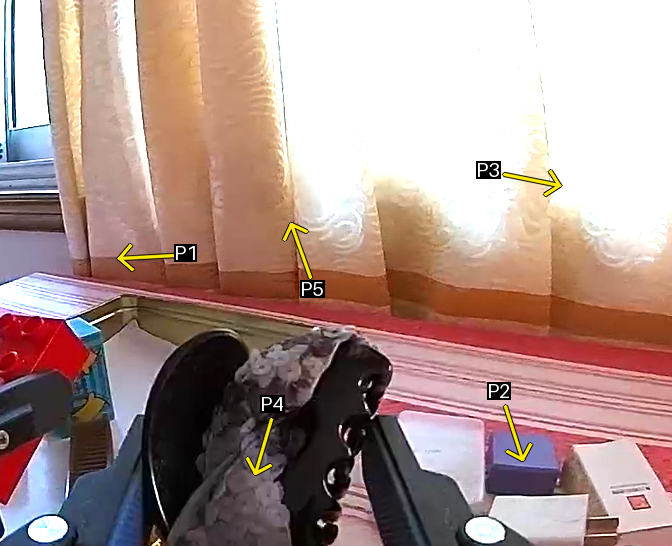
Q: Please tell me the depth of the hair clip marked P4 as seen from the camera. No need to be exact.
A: From the viewpoint of this photo, the hair clip marked P4 is 9 cm away.
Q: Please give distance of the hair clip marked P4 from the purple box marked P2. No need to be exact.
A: The 3D distance between the hair clip marked P4 and the purple box marked P2 comes to 21 cm.
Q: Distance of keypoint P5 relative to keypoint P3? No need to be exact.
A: The distance separating keypoint P3 and keypoint P5 is roughly 26 cm.
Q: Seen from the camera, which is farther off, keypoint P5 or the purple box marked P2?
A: Between keypoint P5 and the purple box marked P2, the greater distance from the camera belongs to keypoint P5.
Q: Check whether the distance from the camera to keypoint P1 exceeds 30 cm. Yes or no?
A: yes
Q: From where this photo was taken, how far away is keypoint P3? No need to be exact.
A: The distance between the lens and keypoint P3 is 44 cm.
